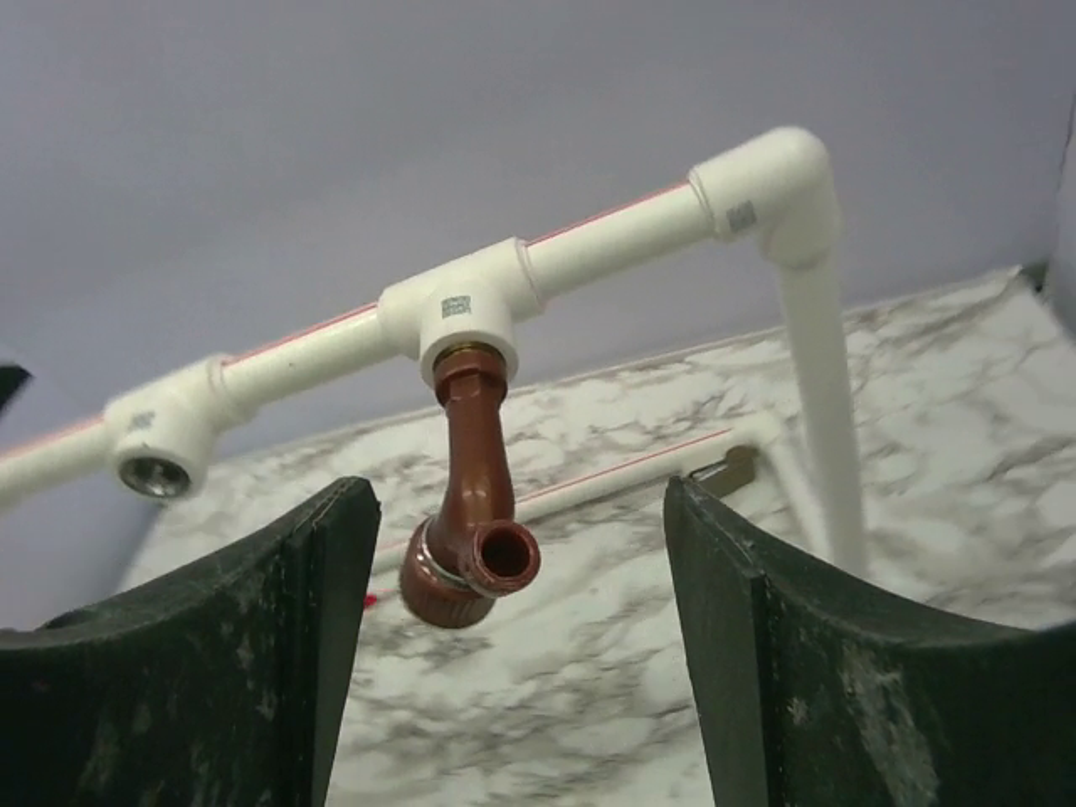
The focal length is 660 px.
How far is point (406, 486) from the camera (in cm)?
78.1
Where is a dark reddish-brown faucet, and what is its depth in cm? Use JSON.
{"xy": [468, 555], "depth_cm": 18.7}
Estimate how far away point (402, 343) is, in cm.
26.0
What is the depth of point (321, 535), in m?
0.115
